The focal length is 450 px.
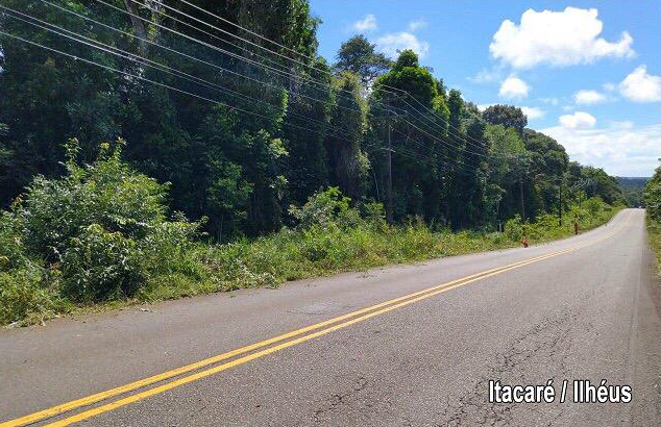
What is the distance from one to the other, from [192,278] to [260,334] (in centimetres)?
490

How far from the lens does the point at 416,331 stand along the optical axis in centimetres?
640

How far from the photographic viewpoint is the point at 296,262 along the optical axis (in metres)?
13.7

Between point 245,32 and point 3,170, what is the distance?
41.7 feet

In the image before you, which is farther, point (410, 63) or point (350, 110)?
point (410, 63)

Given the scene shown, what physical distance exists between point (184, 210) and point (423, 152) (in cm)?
2622

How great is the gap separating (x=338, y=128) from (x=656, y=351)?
26.3 metres

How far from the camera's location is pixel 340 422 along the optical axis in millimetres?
3696

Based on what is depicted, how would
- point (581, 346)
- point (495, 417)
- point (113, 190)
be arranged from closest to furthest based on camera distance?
point (495, 417) < point (581, 346) < point (113, 190)

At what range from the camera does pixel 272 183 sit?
24.6 meters

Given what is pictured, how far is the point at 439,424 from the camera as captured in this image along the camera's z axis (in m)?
3.68

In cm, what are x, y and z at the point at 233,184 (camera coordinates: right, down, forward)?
(-462, -136, 2114)

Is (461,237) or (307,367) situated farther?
(461,237)

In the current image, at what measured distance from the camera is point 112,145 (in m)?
18.3

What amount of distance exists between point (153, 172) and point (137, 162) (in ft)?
3.85

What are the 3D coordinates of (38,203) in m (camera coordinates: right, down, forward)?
(-6.41, -0.22, 9.78)

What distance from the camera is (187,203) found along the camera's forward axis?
853 inches

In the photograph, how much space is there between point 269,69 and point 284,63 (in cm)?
245

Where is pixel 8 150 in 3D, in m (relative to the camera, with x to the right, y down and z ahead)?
(-11.99, -2.35, 16.64)

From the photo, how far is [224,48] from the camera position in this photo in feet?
78.0

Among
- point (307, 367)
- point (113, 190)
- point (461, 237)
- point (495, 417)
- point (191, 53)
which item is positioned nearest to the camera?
point (495, 417)

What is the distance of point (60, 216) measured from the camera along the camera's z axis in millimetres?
9695

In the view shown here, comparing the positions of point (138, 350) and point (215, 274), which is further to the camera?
point (215, 274)
